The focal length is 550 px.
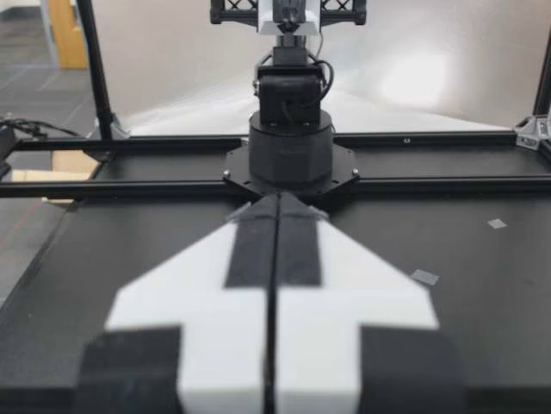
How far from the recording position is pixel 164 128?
3.539 ft

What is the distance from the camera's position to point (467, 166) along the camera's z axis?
0.939 m

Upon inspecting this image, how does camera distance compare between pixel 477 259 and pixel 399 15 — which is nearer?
pixel 477 259

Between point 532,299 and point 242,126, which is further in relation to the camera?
point 242,126

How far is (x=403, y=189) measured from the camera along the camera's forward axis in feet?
2.785

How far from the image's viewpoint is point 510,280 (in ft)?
2.124

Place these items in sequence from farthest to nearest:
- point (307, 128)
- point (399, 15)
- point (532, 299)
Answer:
point (399, 15) > point (307, 128) > point (532, 299)

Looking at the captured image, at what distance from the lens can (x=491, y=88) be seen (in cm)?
105.6

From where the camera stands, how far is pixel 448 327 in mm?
578

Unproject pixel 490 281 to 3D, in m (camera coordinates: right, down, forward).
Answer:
(0.256, 0.079, 0.647)

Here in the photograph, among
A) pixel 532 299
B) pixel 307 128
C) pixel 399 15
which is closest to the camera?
pixel 532 299

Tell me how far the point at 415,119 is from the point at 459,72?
117 mm

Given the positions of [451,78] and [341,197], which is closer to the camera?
[341,197]

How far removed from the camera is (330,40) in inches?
39.87

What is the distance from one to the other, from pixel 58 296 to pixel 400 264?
0.415m

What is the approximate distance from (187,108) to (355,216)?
1.496 feet

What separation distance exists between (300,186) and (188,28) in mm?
399

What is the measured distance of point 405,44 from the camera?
3.329 ft

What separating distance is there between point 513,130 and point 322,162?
0.438 meters

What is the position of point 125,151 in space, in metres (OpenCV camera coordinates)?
(-0.278, -0.120, 1.035)

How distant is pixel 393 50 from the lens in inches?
40.18

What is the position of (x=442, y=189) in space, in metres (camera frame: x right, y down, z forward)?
(0.263, -0.040, 0.848)

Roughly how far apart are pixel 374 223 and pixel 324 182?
4.08 inches
